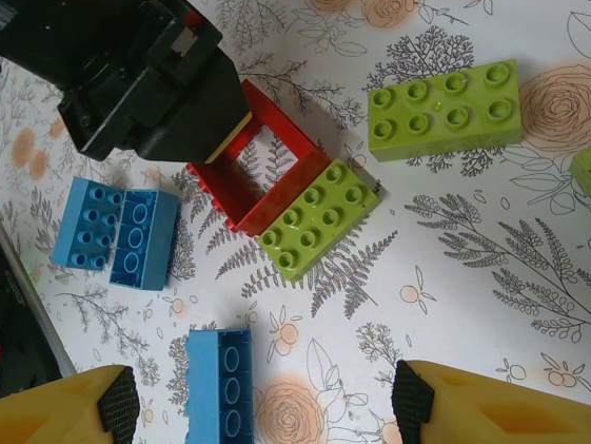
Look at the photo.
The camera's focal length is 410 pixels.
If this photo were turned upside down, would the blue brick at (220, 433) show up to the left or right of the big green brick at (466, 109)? Right.
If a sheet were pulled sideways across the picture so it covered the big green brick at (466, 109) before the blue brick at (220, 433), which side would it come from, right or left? Right.
